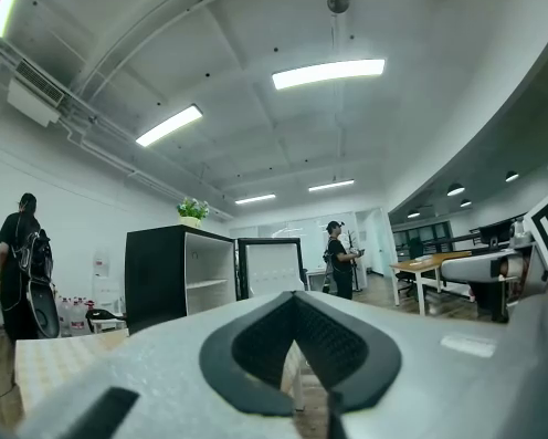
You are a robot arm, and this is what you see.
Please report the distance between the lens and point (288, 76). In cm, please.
about 138.8 centimeters
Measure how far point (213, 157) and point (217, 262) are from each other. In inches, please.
about 157.1 inches
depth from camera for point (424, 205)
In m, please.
about 5.254 meters
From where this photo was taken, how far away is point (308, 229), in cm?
about 520.0 centimeters
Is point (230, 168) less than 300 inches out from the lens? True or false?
true
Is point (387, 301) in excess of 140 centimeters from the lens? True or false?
true
